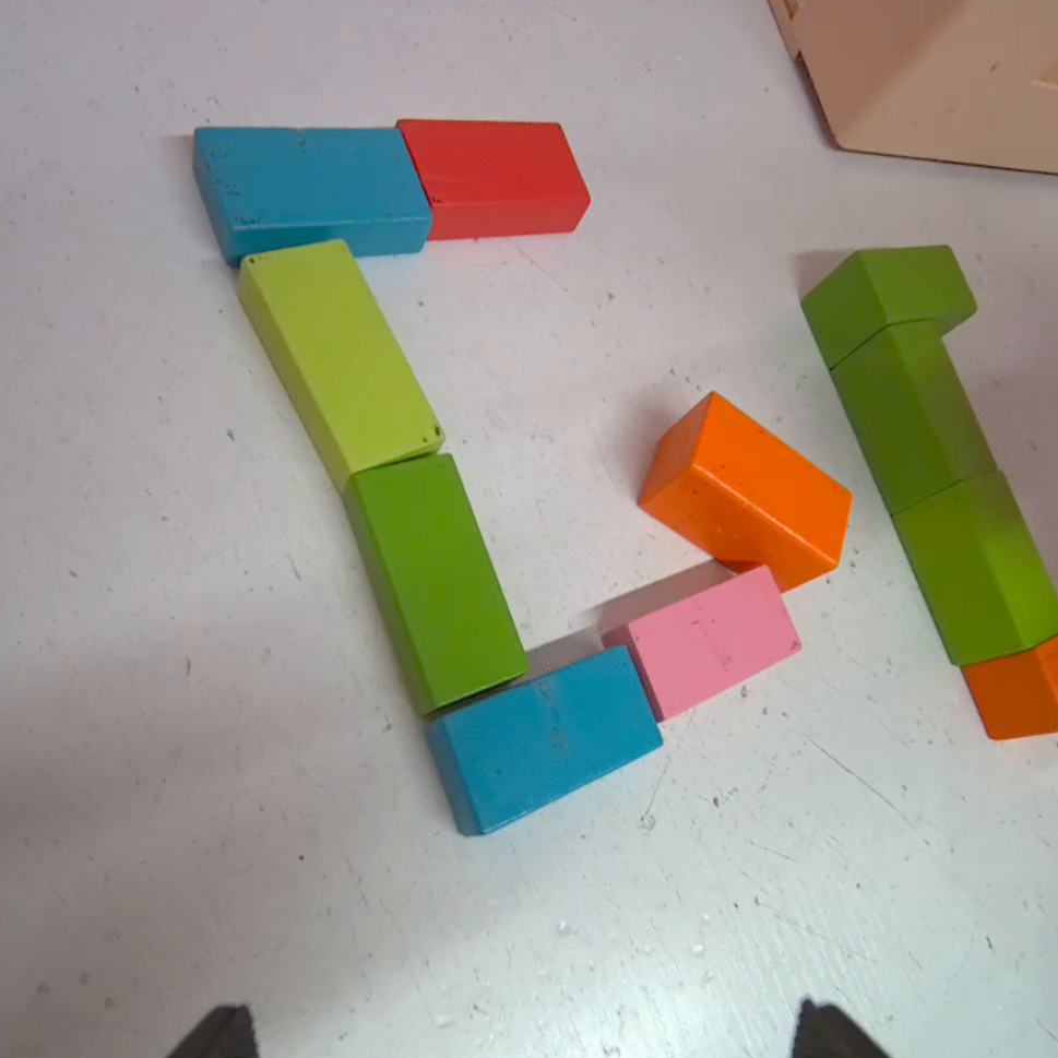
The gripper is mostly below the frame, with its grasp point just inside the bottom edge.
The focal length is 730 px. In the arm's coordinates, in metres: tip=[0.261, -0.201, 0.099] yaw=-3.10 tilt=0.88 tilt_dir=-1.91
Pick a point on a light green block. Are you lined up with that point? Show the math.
Light green block: at (336, 356)
Spot straight below the gripper: (363, 983)
Error right in the picture ~ -0.021 m
Error up in the picture ~ 0.144 m
Picture right, in the arm's axes = (cos(yaw), sin(yaw)) = (cos(-3.10), sin(-3.10)) = (-0.999, -0.042)
Picture up, in the arm's axes = (-sin(yaw), cos(yaw)) = (0.042, -0.999)
Move = error right * picture right + error up * picture up = -0.021 * (-0.999, -0.042) + 0.144 * (0.042, -0.999) = (0.027, -0.143) m
Target = tip + move = (0.261, -0.201) + (0.027, -0.143) = (0.288, -0.344) m
Length of the move = sqrt(0.027**2 + (-0.143)**2) = 0.146 m
Lined up (within 0.02 m)? 0.146 >= 0.02, so no
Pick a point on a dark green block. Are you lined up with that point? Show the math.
Dark green block: at (409, 511)
Spot straight below the gripper: (363, 983)
Error right in the picture ~ 0.000 m
Error up in the picture ~ 0.106 m
Picture right, in the arm's axes = (cos(yaw), sin(yaw)) = (cos(-3.10), sin(-3.10)) = (-0.999, -0.042)
Picture up, in the arm's axes = (-sin(yaw), cos(yaw)) = (0.042, -0.999)
Move = error right * picture right + error up * picture up = 0.000 * (-0.999, -0.042) + 0.106 * (0.042, -0.999) = (0.004, -0.106) m
Target = tip + move = (0.261, -0.201) + (0.004, -0.106) = (0.265, -0.307) m
Length of the move = sqrt(0.004**2 + (-0.106)**2) = 0.106 m
Lined up (within 0.02 m)? 0.106 >= 0.02, so no
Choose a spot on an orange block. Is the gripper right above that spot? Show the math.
Orange block: at (737, 488)
Spot straight below the gripper: (363, 983)
Error right in the picture ~ 0.096 m
Error up in the picture ~ 0.126 m
Picture right, in the arm's axes = (cos(yaw), sin(yaw)) = (cos(-3.10), sin(-3.10)) = (-0.999, -0.042)
Picture up, in the arm's axes = (-sin(yaw), cos(yaw)) = (0.042, -0.999)
Move = error right * picture right + error up * picture up = 0.096 * (-0.999, -0.042) + 0.126 * (0.042, -0.999) = (-0.091, -0.130) m
Target = tip + move = (0.261, -0.201) + (-0.091, -0.130) = (0.170, -0.331) m
Length of the move = sqrt((-0.091)**2 + (-0.130)**2) = 0.159 m
Lined up (within 0.02 m)? 0.159 >= 0.02, so no
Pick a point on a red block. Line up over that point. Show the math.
Red block: at (504, 183)
Spot straight below the gripper: (363, 983)
Error right in the picture ~ 0.025 m
Error up in the picture ~ 0.217 m
Picture right, in the arm's axes = (cos(yaw), sin(yaw)) = (cos(-3.10), sin(-3.10)) = (-0.999, -0.042)
Picture up, in the arm's axes = (-sin(yaw), cos(yaw)) = (0.042, -0.999)
Move = error right * picture right + error up * picture up = 0.025 * (-0.999, -0.042) + 0.217 * (0.042, -0.999) = (-0.016, -0.218) m
Target = tip + move = (0.261, -0.201) + (-0.016, -0.218) = (0.245, -0.419) m
Length of the move = sqrt((-0.016)**2 + (-0.218)**2) = 0.219 m
Lined up before the move (within 0.02 m)? 0.219 >= 0.02, so no
